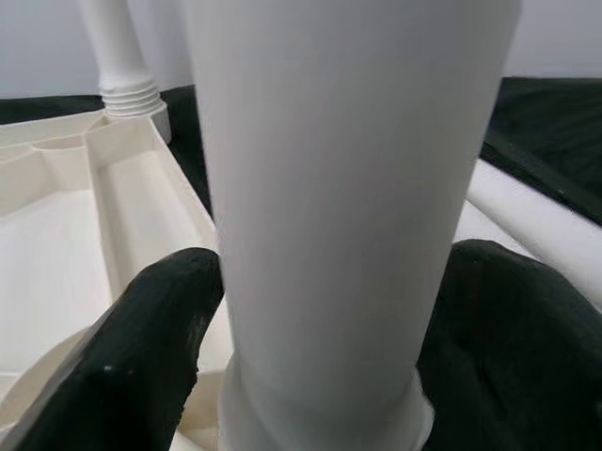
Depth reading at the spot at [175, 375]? 6.4 cm
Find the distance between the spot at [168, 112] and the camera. 38.1 cm
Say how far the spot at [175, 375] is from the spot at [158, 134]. 31.2 cm
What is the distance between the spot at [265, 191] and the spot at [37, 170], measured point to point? 33.7 cm
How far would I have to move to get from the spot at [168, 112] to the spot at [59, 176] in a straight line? 11.8 cm
